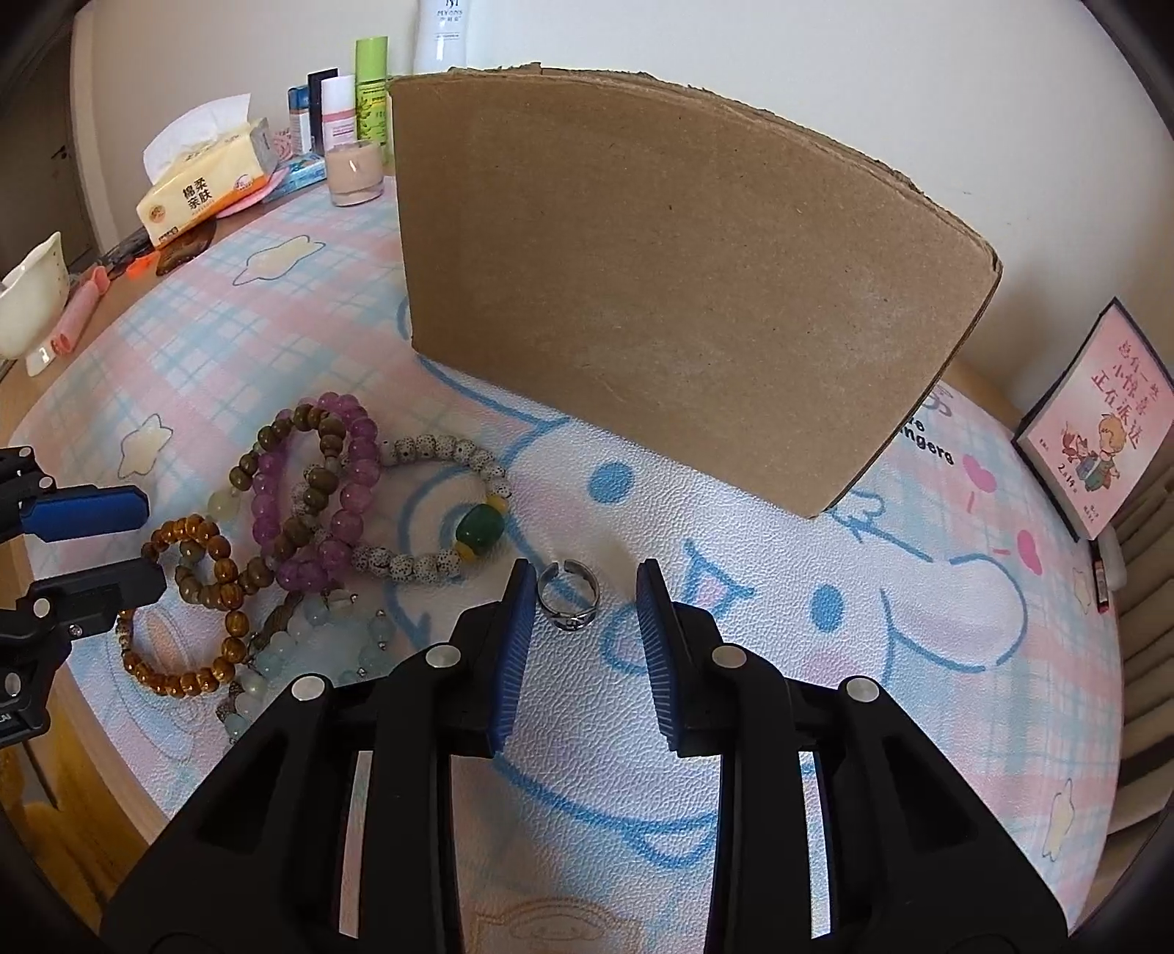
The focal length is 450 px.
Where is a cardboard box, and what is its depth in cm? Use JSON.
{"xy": [682, 269], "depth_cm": 10.9}
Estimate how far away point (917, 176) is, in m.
0.23
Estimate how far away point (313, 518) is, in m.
0.12
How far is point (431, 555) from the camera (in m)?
0.13
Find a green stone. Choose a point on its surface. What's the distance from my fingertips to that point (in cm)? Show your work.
Where the fingertips would meet: at (588, 592), depth ≈ 12.9 cm
Green stone: at (483, 525), depth ≈ 13.4 cm
Ahead = object depth − fingertip depth = 13.4 − 12.9 = 0.5 cm
Right of the fingertips ≈ -3.2 cm
Down from the fingertips ≈ -1.9 cm
Distance = √(ahead² + right² + down²) = √(0.5² + (-3.2)² + (-1.9)²) = 3.8 cm
